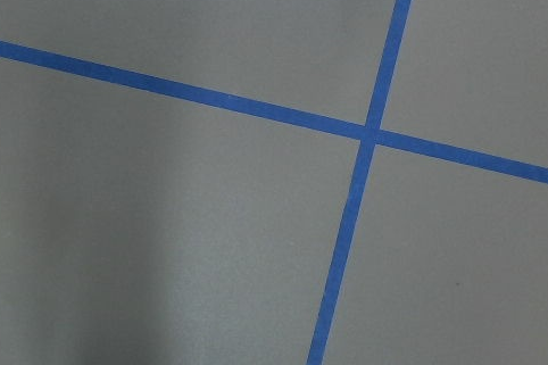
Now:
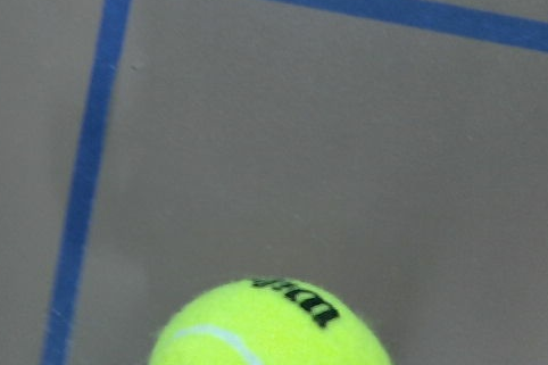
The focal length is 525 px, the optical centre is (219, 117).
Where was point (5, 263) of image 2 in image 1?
out of view
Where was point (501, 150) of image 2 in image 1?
out of view
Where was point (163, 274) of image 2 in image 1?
out of view
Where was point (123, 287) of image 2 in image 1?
out of view
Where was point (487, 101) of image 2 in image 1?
out of view
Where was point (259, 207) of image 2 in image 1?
out of view
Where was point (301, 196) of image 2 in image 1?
out of view
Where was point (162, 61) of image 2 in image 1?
out of view
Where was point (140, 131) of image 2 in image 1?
out of view
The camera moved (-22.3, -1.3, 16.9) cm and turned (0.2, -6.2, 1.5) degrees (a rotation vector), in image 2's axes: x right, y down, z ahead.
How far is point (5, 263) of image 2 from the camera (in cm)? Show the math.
Match in image 1: out of view, so can't triangulate
Estimated depth ≈ 20.4 cm
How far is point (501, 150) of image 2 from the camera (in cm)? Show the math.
Match in image 1: out of view, so can't triangulate
Estimated depth ≈ 18.7 cm
